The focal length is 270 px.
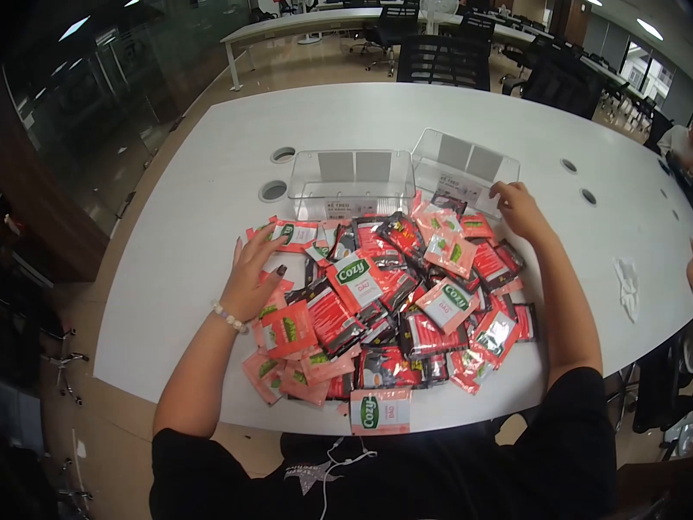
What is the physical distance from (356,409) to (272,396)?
118 mm

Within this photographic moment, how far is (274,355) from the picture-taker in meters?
0.338

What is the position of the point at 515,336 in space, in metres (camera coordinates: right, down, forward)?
(0.251, 0.114, 0.325)

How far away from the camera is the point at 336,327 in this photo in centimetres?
33.7

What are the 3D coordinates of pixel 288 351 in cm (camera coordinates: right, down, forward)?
(-7.8, 12.1, 33.4)

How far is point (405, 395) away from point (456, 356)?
0.286 ft

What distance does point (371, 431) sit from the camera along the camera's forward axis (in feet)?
0.957

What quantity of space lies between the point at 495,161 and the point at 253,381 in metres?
0.585

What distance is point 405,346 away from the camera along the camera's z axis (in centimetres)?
32.3

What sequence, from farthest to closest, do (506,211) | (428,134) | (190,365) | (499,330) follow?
(428,134), (506,211), (499,330), (190,365)

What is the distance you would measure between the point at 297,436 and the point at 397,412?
12.61 inches

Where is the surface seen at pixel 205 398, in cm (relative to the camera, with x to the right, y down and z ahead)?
(-18.4, 17.8, 27.3)

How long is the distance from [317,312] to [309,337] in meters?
0.036

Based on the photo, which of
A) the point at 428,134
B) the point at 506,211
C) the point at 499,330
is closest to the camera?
the point at 499,330

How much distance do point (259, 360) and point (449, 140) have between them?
0.530 meters

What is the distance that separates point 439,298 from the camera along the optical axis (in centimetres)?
34.7

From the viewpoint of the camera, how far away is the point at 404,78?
0.923 m

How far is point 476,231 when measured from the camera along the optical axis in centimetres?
41.2

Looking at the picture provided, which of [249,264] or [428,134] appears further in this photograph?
[428,134]

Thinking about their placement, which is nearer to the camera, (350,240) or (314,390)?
(314,390)

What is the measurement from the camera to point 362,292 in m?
0.353

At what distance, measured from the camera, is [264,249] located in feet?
1.160

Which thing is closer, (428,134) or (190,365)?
(190,365)
